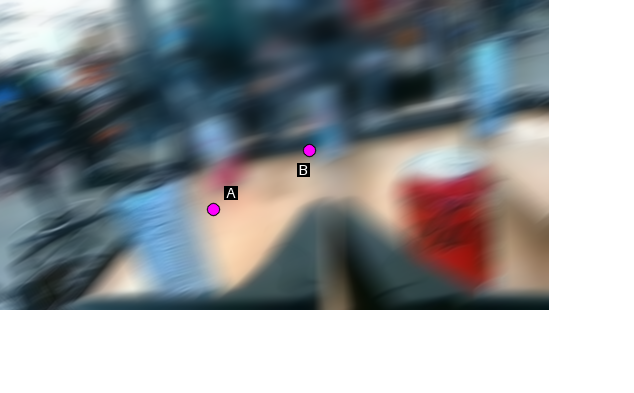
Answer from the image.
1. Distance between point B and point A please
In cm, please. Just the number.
26.1
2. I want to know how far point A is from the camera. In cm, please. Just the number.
60.2
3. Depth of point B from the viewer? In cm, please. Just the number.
76.9
